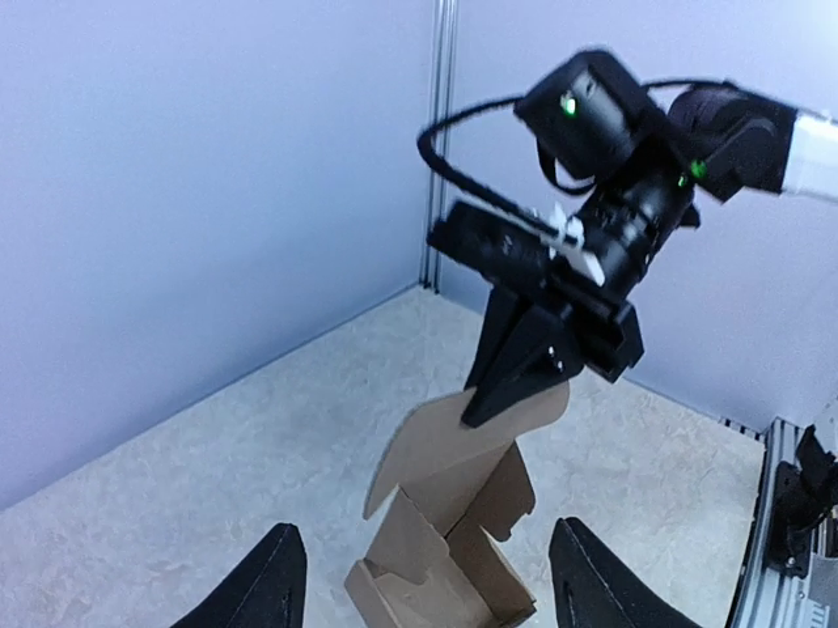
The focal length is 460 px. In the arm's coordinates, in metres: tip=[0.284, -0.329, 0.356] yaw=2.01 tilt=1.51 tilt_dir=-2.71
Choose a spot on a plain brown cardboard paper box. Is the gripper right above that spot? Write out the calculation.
Plain brown cardboard paper box: at (452, 589)
Where the gripper would land: below the picture
Offset right in the picture ~ 0.042 m
Offset up in the picture ~ 0.141 m
Picture right, in the arm's axes = (cos(yaw), sin(yaw)) = (cos(2.01), sin(2.01)) = (-0.425, 0.905)
Picture up, in the arm's axes = (-sin(yaw), cos(yaw)) = (-0.905, -0.425)
Move = offset right * picture right + offset up * picture up = 0.042 * (-0.425, 0.905) + 0.141 * (-0.905, -0.425) = (-0.145, -0.022) m
New position = tip + move = (0.284, -0.329) + (-0.145, -0.022) = (0.139, -0.351) m
Length of the move = sqrt((-0.145)**2 + (-0.022)**2) = 0.147 m
Lined up (within 0.02 m)? 0.147 >= 0.02, so no
